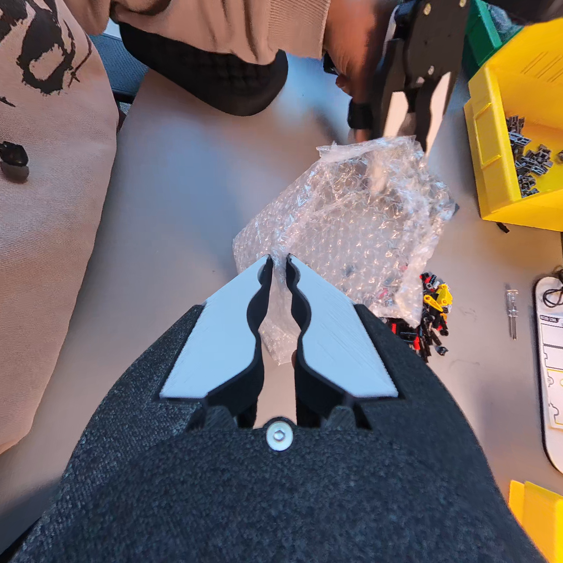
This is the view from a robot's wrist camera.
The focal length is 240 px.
Input: Depth reading at the spot at (450, 256)?
Output: 29.5 cm
Input: Depth reading at the spot at (123, 386)?
Output: 6.5 cm
Input: Depth reading at the spot at (395, 23)?
Output: 18.2 cm
Input: Depth reading at the spot at (253, 362)?
Output: 7.2 cm
Input: Depth reading at the spot at (169, 180)?
Output: 24.9 cm
Input: Depth reading at the spot at (540, 67)?
Output: 30.6 cm
Input: Tell me the distance between the camera and the spot at (296, 140).
Output: 28.9 cm
